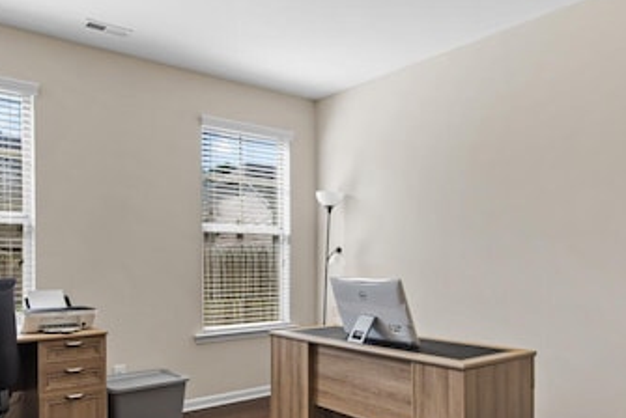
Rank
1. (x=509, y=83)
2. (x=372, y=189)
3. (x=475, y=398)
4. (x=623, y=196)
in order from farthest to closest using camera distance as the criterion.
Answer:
(x=372, y=189) > (x=509, y=83) > (x=623, y=196) > (x=475, y=398)

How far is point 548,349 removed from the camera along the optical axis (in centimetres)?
349

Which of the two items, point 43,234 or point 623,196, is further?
point 43,234

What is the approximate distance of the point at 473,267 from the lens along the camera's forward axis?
3.99m

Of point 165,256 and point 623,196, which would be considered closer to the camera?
point 623,196

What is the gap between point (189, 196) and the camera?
4654mm

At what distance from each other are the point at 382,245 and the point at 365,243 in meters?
0.21

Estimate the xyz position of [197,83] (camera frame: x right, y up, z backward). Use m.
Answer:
(-0.98, 1.04, -4.81)

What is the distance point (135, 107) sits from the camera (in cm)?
443

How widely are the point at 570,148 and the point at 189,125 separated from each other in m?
2.92

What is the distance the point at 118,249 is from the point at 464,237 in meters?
2.62

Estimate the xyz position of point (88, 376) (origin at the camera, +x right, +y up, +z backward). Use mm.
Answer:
(-1472, -1104, -3532)

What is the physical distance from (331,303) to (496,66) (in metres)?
2.54

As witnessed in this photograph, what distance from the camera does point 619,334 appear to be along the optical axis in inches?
125

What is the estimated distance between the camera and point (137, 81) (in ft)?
14.6

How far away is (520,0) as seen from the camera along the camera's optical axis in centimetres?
353

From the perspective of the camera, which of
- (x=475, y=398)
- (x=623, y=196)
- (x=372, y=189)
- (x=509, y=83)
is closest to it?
(x=475, y=398)

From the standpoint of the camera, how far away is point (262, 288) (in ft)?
16.9

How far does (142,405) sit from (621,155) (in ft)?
11.4

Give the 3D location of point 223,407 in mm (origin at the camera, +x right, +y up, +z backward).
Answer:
(-768, -1710, -4571)

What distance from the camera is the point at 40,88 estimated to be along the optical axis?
4.00 meters

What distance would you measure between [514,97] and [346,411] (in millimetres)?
2383
